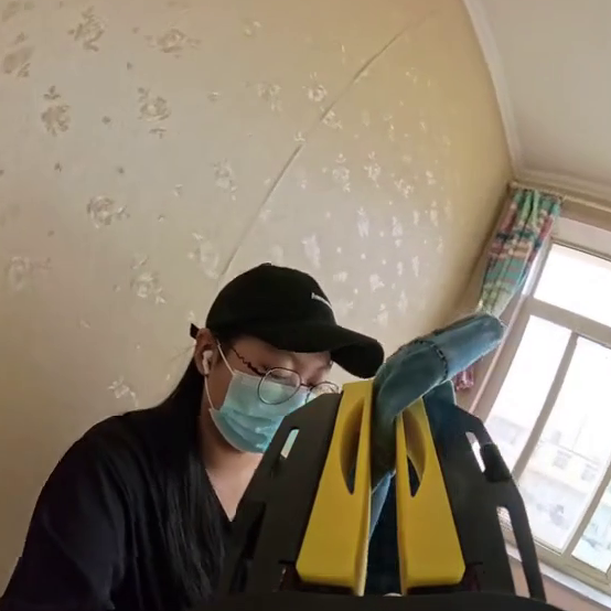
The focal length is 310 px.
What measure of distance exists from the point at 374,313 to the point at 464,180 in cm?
82.5

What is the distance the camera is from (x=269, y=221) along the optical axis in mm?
855

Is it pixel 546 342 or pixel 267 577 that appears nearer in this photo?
pixel 267 577

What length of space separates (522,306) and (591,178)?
0.959m

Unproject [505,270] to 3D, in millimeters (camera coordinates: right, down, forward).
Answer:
(1045, -242, 1438)

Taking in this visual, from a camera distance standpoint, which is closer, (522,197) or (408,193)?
(408,193)

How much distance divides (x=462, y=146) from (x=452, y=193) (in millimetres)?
244

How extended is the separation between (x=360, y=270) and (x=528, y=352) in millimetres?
1188

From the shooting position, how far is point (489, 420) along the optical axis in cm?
141.2

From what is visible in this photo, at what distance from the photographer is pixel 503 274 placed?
1440 millimetres

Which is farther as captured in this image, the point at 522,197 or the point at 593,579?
the point at 522,197

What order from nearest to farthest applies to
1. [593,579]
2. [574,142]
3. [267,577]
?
[267,577] < [593,579] < [574,142]

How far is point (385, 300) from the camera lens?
120.8 cm

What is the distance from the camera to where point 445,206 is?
1.291 meters

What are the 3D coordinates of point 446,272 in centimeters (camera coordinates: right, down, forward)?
(67.8, -18.6, 142.8)

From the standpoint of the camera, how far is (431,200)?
4.031ft

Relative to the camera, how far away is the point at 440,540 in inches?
1.89

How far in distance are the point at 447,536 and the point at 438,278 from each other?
1.493 m

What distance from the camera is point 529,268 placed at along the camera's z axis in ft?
4.604

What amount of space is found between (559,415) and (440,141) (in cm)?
150.1

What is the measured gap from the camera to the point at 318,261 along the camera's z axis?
3.207ft

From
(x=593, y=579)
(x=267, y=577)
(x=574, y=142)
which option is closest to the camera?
(x=267, y=577)

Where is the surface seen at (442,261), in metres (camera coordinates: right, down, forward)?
(0.639, -0.232, 1.388)
